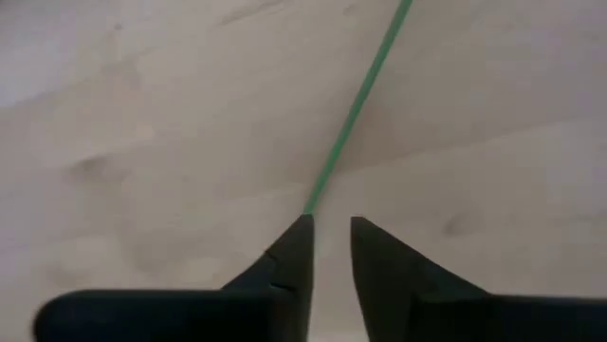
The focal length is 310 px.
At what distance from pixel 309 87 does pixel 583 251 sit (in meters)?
0.163

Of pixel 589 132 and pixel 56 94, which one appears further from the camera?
pixel 56 94

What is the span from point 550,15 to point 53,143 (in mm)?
287

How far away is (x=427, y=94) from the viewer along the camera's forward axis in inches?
6.06

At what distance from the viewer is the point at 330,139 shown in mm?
166

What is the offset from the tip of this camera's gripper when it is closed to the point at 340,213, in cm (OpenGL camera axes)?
(1.0, -0.4, -6.2)

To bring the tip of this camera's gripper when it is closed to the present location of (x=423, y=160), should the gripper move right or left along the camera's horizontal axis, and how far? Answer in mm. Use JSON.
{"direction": "right", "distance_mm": 51}

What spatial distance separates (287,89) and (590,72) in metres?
0.144

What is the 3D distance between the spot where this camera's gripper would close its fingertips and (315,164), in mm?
65

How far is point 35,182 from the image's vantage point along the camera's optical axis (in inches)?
7.99

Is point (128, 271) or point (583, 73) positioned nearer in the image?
point (583, 73)

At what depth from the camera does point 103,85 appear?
0.183m

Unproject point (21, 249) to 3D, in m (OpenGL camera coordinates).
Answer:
(-0.201, -0.054, -0.214)

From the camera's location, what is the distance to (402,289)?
6.3 cm

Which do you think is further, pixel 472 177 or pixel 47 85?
pixel 47 85

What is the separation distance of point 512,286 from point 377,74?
13.4 centimetres

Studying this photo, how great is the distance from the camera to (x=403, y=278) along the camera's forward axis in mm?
63

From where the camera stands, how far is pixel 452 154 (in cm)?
15.6

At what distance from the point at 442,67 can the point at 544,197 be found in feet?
0.273

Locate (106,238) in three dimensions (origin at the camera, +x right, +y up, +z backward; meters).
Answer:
(-0.132, -0.044, -0.201)

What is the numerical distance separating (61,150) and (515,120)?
0.266 metres

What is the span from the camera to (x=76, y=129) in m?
0.191

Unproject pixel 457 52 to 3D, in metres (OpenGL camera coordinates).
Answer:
(0.075, 0.059, -0.149)

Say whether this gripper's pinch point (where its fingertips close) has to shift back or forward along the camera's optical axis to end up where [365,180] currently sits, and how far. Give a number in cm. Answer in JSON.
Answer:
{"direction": "forward", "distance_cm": 5.7}

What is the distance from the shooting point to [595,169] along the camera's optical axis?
0.482ft
